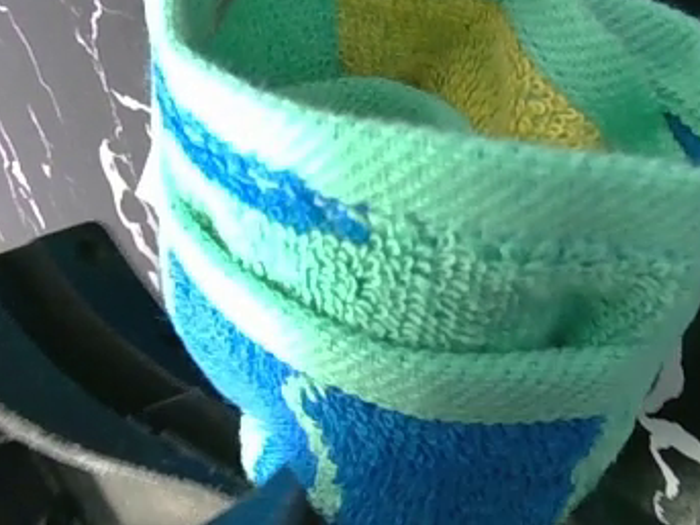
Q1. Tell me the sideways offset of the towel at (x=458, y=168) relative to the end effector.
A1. 0.3 cm right

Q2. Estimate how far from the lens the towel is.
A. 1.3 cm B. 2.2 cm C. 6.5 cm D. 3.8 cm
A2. C

